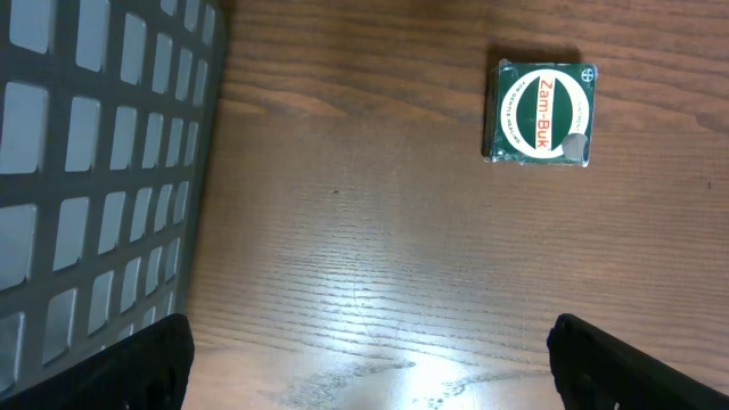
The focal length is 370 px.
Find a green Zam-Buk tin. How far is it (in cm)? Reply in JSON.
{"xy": [540, 108], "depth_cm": 23.3}
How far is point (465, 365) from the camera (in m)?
0.28
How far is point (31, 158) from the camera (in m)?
0.12
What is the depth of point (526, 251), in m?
0.27
